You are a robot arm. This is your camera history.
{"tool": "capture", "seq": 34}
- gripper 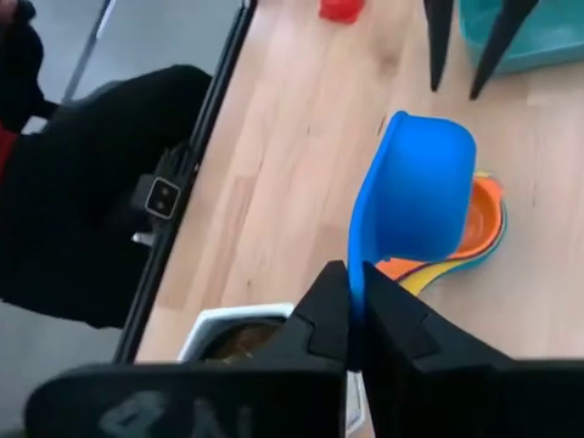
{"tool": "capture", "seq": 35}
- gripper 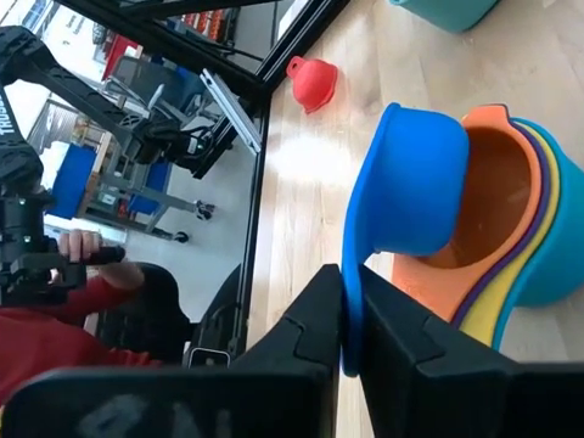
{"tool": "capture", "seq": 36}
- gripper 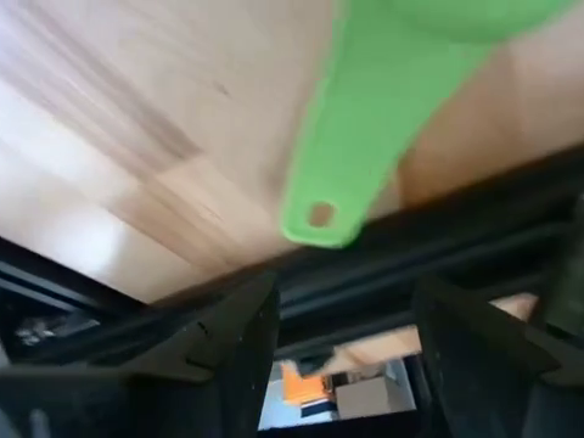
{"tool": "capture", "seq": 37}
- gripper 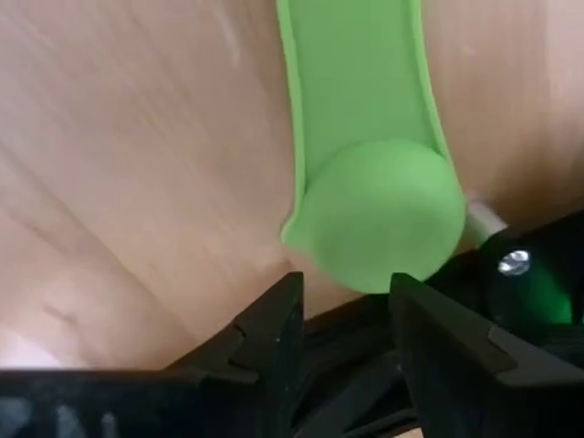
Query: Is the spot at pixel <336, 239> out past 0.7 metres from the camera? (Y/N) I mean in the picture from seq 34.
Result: N
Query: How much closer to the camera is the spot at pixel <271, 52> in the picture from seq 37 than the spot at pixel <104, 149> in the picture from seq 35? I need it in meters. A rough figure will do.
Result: 3.26 metres
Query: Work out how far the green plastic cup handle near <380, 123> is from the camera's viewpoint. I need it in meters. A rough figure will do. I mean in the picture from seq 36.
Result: About 0.11 metres
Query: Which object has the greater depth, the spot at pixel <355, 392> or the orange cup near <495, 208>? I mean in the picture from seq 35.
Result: The spot at pixel <355, 392>
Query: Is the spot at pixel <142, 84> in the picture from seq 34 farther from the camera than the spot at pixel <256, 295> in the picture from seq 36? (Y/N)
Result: Y
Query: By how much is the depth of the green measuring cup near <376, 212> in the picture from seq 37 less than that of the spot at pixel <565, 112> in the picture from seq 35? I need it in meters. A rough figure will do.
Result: 0.09 metres
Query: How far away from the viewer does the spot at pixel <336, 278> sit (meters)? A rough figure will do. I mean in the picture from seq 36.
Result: About 0.16 metres
